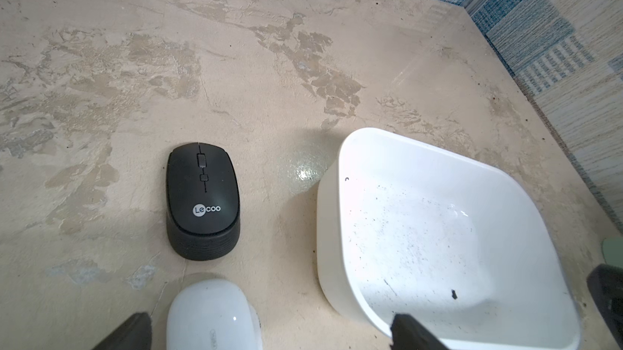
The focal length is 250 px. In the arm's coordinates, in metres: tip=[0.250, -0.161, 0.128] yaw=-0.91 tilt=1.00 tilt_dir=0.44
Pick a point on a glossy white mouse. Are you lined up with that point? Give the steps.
Glossy white mouse: pixel (214, 346)
Going straight down, the gripper lands at: (234, 327)
Offset right in the picture: about -0.012 m
Offset up in the picture: about -0.009 m
Picture right, in the arm's axes = (cos(yaw), sin(yaw)) = (cos(-0.91), sin(-0.91)) = (0.614, -0.790)
Picture up, in the arm's axes = (-sin(yaw), cos(yaw)) = (0.790, 0.614)
Move = offset right * picture right + offset up * picture up = -0.012 * (0.614, -0.790) + (-0.009) * (0.790, 0.614) = (-0.014, 0.004) m
Goal = tip + move = (0.250, -0.161) + (-0.014, 0.004) = (0.236, -0.157) m
Distance to move = sqrt((-0.014)^2 + 0.004^2) = 0.015 m
Lined up (within 0.02 m)? 0.015 < 0.02, so yes
